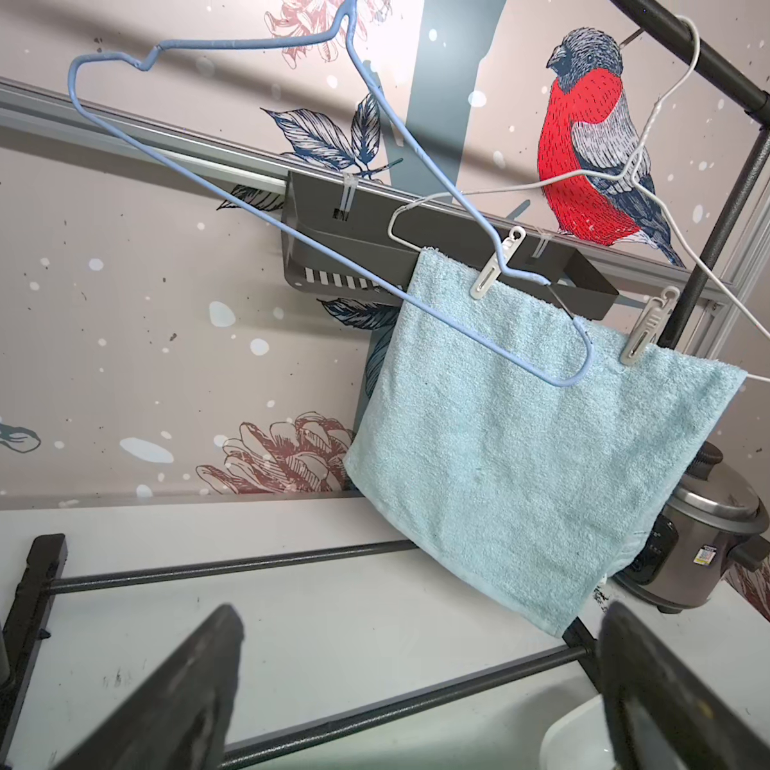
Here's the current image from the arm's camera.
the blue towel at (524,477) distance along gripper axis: 12 inches
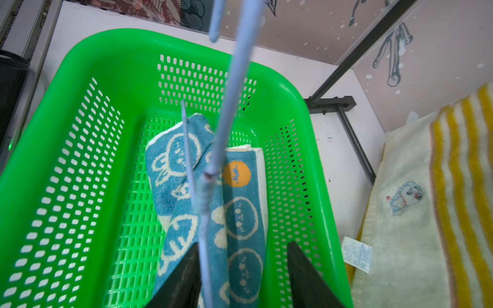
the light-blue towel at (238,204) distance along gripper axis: 5 inches
